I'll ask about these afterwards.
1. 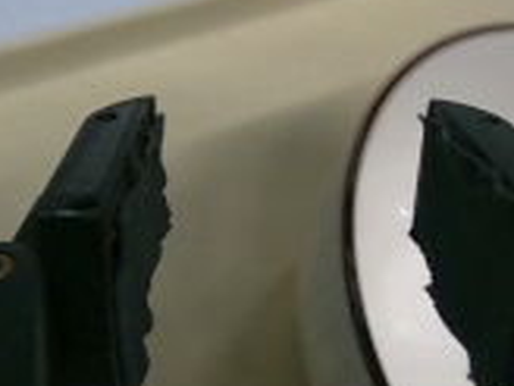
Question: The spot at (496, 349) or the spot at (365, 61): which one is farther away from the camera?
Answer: The spot at (365, 61)

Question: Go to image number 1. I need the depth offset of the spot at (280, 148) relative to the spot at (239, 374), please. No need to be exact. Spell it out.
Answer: Three centimetres

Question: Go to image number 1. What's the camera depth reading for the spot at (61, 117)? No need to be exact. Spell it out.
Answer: Eighteen centimetres

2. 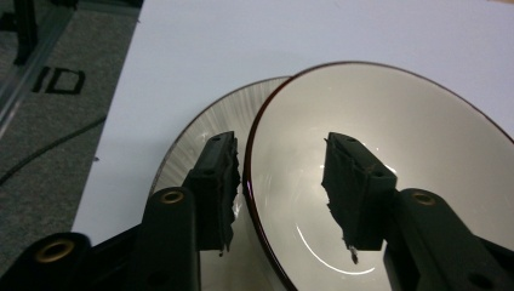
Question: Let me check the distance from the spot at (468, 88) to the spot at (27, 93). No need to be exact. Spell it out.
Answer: One hundred sixteen centimetres

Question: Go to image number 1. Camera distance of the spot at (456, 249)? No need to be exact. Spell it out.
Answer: Nine centimetres

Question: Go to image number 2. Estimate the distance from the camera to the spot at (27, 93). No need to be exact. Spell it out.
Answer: Eighty-eight centimetres

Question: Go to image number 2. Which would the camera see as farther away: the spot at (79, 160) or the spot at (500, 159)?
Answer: The spot at (79, 160)

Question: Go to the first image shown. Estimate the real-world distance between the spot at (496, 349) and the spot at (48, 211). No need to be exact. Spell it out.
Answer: Five centimetres

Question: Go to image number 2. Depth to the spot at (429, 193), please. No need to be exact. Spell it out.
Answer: Seven centimetres

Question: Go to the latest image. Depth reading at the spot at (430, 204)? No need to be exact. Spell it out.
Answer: Seven centimetres

